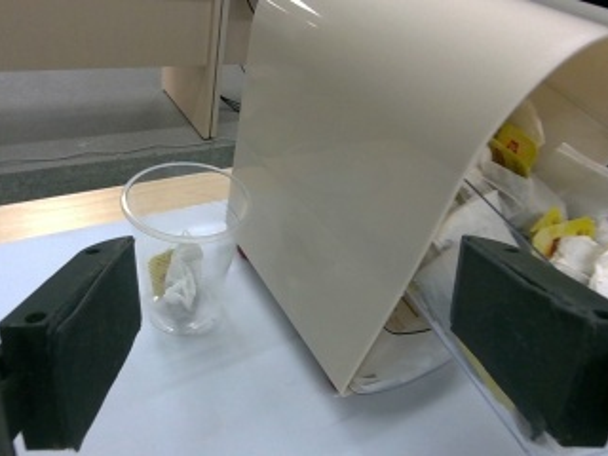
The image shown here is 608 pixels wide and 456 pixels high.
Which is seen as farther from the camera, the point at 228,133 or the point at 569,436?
the point at 228,133

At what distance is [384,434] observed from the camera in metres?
0.243

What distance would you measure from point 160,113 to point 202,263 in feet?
6.171

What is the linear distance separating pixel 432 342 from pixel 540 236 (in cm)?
8.2

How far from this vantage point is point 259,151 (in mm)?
251

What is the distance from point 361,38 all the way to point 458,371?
0.228m

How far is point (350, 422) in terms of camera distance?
243mm

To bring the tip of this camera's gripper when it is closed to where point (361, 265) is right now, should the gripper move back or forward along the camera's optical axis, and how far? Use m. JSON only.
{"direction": "forward", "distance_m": 0.084}

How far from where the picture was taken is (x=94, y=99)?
6.134ft

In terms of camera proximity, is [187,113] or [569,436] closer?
[569,436]

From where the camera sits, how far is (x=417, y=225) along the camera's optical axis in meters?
0.164

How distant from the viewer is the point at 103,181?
1.406 metres

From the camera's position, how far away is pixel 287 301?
0.265 m

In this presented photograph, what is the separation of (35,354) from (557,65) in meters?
0.152

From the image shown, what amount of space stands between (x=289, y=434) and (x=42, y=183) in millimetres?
1437

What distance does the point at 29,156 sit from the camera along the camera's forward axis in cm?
141.8

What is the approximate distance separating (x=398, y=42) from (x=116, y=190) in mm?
317

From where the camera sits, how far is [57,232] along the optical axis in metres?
0.303

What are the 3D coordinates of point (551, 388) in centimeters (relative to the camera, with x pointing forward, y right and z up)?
(7.3, 4.1, -2.7)

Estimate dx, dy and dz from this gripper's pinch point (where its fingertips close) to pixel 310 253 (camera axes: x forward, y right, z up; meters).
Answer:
(0.118, 0.004, -0.008)

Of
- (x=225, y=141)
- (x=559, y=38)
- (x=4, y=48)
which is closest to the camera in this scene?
(x=559, y=38)

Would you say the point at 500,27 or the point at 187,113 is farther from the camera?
the point at 187,113

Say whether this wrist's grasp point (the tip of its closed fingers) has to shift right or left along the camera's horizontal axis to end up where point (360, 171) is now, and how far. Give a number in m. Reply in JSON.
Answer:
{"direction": "right", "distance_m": 0.025}

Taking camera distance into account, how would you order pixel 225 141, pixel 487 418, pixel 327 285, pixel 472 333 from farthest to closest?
1. pixel 225 141
2. pixel 487 418
3. pixel 327 285
4. pixel 472 333

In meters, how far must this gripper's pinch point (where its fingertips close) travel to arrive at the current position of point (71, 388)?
0.065

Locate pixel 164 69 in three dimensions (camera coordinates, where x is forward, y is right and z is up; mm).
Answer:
(2028, -713, 810)

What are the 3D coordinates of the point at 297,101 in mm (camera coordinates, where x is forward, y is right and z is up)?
(209, -4, 64)
